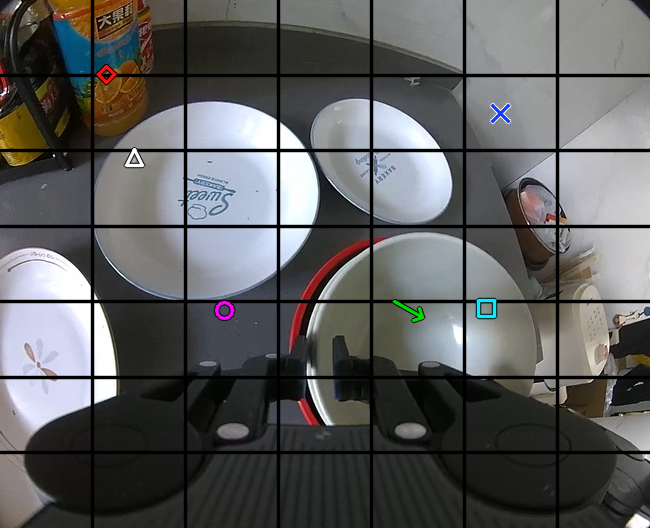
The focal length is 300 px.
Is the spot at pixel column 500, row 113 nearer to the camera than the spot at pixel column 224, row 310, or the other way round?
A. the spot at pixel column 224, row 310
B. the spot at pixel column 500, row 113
A
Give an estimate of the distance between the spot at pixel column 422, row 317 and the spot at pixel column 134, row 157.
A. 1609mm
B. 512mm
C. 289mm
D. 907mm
C
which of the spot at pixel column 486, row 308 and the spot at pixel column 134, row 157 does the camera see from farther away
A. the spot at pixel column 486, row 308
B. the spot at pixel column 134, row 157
B
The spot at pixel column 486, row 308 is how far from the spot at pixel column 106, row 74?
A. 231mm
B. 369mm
B
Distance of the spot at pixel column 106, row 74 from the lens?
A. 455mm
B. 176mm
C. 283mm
B
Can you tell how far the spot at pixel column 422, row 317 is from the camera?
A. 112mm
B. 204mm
B
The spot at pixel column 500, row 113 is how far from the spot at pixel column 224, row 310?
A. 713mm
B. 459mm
A
